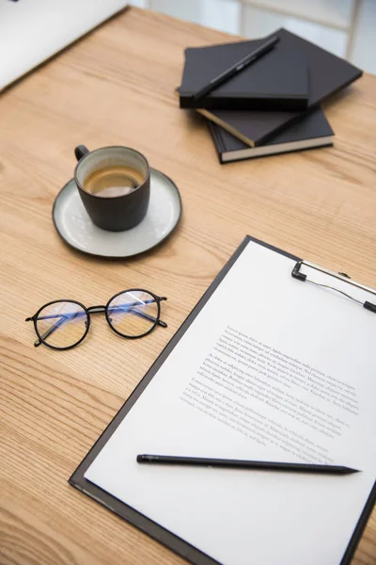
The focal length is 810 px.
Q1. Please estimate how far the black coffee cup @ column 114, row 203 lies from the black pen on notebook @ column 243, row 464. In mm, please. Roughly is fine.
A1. ~285 mm

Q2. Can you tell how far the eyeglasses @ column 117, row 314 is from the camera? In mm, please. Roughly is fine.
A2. ~800 mm

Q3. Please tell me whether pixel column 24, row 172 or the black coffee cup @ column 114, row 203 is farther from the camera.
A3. pixel column 24, row 172

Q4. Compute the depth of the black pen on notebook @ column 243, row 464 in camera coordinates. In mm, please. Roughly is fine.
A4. ~701 mm

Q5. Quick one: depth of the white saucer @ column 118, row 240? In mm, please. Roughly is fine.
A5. ~847 mm

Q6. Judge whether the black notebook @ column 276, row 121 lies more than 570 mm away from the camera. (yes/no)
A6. yes

